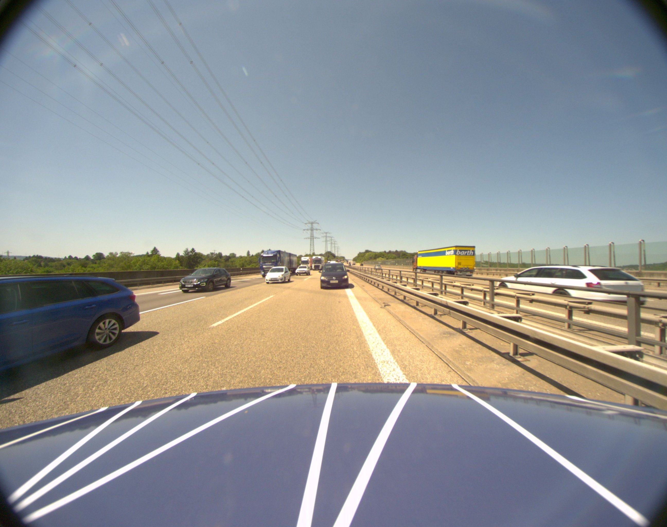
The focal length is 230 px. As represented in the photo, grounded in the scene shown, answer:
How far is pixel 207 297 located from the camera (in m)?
13.0

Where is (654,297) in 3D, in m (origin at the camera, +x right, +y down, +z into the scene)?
(7.62, 0.74, 5.58)

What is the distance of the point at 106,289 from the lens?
4.97m

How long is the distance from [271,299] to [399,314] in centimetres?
687

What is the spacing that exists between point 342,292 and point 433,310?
8.21 m

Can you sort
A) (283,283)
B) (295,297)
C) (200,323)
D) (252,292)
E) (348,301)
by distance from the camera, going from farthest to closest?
1. (283,283)
2. (252,292)
3. (295,297)
4. (348,301)
5. (200,323)

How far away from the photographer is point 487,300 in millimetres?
10283

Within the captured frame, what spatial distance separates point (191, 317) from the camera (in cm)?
798

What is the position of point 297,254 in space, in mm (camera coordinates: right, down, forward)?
(-8178, -2468, 51429)

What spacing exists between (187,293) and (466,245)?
28.0m

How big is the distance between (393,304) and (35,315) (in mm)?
8422

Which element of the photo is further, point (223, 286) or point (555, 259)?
point (555, 259)

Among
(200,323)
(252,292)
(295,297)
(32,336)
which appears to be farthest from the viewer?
(252,292)

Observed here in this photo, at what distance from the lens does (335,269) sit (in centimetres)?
1695

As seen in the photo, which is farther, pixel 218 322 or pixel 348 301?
pixel 348 301

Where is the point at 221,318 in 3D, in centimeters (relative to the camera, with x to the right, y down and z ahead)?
(-367, 169, 757)

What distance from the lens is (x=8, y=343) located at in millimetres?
3201

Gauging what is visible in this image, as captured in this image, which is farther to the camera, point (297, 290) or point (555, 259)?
point (555, 259)

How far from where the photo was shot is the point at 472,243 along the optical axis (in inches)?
1066

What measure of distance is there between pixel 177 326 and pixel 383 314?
6.13 meters

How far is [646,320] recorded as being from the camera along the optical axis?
3.85 m

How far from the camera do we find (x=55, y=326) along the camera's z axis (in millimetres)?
3750

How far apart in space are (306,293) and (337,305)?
4.18 metres
